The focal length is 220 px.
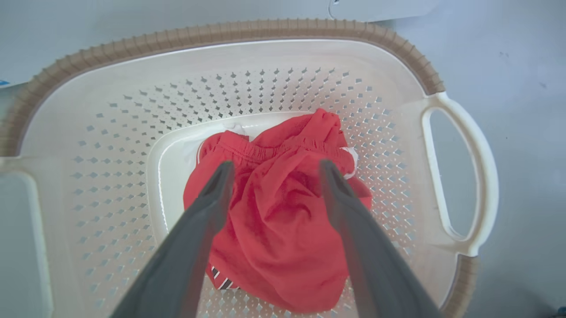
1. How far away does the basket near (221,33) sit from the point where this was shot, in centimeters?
14.8 cm.
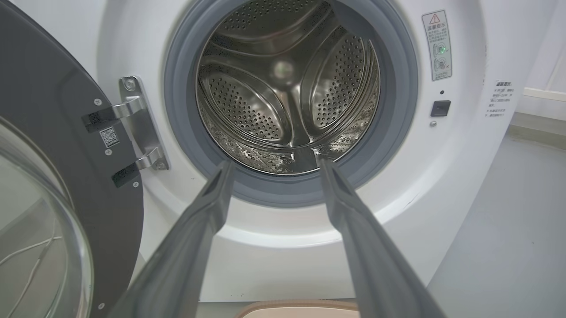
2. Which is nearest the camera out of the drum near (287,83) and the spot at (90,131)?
The spot at (90,131).
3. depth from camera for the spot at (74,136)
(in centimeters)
21.9 cm.
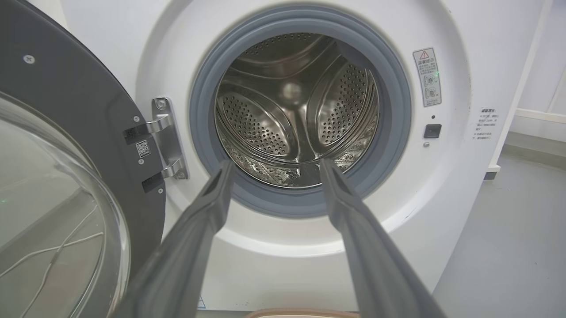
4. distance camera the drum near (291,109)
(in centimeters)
71.7 cm.
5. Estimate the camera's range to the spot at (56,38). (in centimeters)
19.7 cm.
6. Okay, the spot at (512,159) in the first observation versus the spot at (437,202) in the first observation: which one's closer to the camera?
The spot at (437,202) in the first observation.
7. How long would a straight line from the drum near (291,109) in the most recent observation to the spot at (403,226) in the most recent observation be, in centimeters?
46.1 cm.
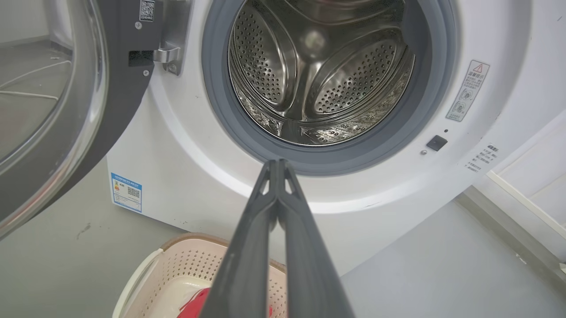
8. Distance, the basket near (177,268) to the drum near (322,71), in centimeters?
63.6 cm.
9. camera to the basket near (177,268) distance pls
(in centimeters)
44.7 cm.
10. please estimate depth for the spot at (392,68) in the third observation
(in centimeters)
29.9 cm.
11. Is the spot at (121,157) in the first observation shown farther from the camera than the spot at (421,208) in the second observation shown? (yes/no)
No.
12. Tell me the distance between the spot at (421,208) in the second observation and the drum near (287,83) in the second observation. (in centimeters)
47.0 cm.
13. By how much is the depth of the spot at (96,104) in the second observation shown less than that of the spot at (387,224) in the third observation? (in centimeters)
17.4 cm.
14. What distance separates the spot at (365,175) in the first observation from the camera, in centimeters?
27.9 cm.
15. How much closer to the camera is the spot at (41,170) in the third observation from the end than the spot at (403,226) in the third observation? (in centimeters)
19.9 cm.
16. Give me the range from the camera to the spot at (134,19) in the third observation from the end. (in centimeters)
24.9 cm.
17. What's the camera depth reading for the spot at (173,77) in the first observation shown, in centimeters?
17.7 cm.
